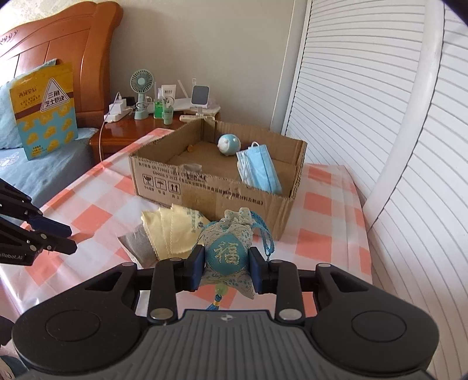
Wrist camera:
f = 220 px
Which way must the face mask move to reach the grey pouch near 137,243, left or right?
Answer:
left
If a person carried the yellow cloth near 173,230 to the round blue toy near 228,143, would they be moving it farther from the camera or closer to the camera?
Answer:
farther
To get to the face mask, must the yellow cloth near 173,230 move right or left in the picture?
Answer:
right
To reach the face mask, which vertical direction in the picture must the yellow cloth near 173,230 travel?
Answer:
up
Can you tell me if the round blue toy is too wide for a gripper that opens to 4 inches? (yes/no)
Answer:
no
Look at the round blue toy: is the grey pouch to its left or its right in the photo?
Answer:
left
